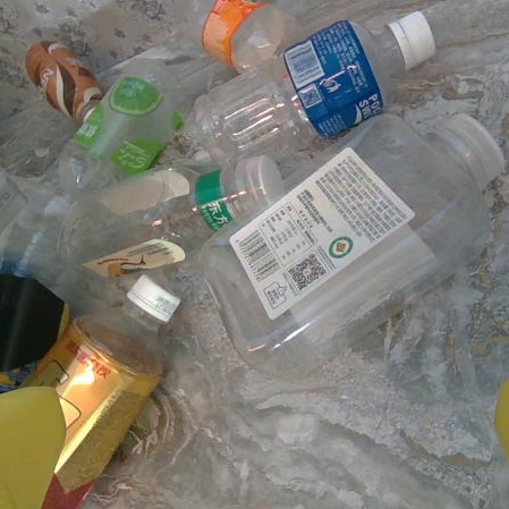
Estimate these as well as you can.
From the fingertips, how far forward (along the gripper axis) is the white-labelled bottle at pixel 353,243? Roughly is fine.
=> Close to 0.12 meters.
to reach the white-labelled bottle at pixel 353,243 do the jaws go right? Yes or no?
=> Yes.
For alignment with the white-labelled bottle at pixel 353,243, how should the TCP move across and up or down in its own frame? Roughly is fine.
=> It's 0.04 meters right and 0.02 meters down in the gripper's frame.
